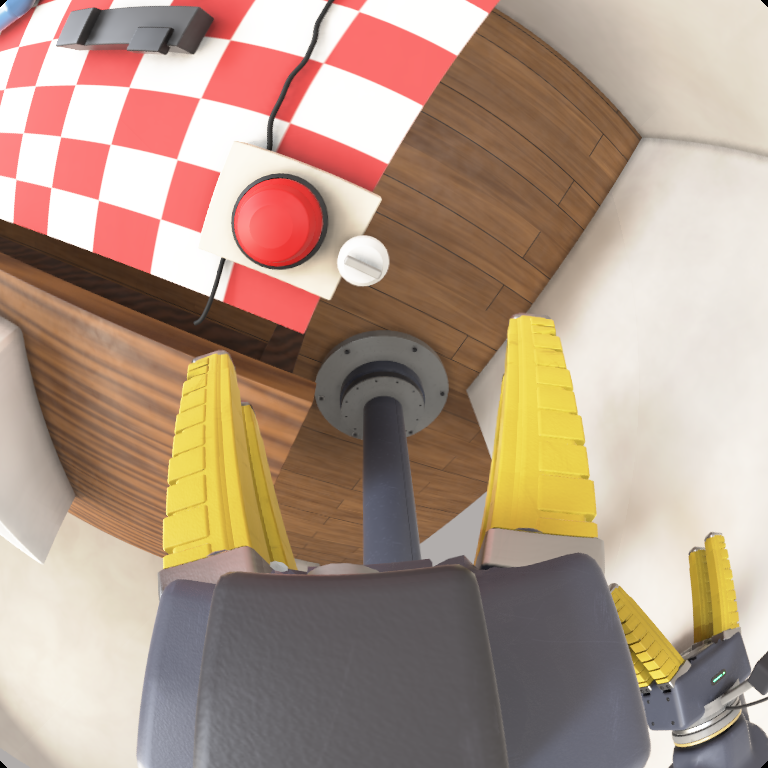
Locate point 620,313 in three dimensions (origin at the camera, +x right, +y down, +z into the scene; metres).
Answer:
(0.663, -0.198, 0.727)

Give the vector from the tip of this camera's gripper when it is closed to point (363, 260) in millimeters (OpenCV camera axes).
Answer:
(-12, -104, 128)

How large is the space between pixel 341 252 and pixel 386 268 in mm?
44

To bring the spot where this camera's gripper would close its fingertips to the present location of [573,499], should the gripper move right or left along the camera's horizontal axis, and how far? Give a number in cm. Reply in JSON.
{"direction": "right", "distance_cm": 4.7}

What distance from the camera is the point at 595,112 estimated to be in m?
0.66

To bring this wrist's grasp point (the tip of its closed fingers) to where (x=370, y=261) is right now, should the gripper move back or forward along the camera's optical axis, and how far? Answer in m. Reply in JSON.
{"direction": "forward", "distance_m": 0.130}

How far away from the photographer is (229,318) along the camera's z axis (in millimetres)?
1106

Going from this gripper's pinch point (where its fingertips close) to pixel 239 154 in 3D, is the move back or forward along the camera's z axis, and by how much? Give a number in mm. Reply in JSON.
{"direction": "forward", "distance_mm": 85}

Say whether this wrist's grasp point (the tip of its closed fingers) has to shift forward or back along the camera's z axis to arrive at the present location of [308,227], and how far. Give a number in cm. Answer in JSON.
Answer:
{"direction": "forward", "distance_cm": 10.7}

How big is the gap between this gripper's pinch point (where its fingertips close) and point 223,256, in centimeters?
25.2

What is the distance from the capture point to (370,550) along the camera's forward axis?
0.73m

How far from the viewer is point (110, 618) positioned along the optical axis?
1204mm

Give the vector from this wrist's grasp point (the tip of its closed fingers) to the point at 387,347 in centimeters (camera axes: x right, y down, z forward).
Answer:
(1.8, -12.5, 101.9)

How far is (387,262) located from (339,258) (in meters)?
0.04

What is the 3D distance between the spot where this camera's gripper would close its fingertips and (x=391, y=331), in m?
1.04

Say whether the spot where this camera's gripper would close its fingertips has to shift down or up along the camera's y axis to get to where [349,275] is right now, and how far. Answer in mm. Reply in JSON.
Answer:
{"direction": "up", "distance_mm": 93}

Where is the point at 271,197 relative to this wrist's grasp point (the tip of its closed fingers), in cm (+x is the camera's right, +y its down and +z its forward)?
(-9.0, -15.2, 8.6)

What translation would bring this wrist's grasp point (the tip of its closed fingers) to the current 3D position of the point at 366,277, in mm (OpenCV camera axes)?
(-10, -91, 139)

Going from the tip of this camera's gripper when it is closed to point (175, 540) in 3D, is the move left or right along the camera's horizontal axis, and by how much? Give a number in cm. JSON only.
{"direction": "left", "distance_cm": 4.3}

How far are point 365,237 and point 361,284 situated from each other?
4.5cm
